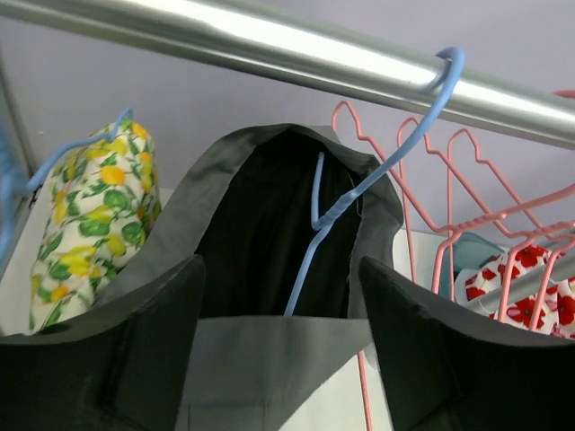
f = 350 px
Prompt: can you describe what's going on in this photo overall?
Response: a gripper with two dark fingers is facing a clothes rail with a few hangers and pieces of fabric around it. a dark grey and black garment is in the middle, with lemon-print fabric on the left and red floral fabric behind pinkish-red wire shapes on the right. the wall behind is plain and pale.

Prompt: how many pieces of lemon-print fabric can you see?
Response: there's just one.

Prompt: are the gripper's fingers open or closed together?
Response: they're open, with a gap between them.

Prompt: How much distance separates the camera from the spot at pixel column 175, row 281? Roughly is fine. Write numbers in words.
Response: eleven centimetres

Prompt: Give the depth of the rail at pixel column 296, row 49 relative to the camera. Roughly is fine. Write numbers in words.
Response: eleven centimetres

